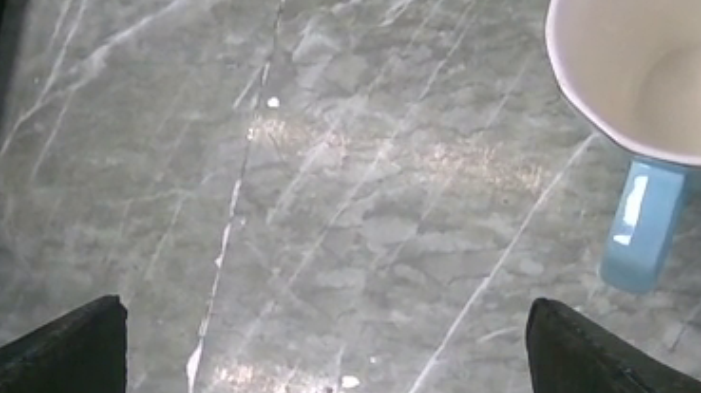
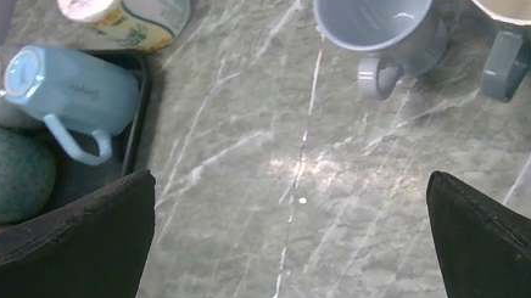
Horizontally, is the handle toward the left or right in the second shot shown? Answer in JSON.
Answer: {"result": "right"}
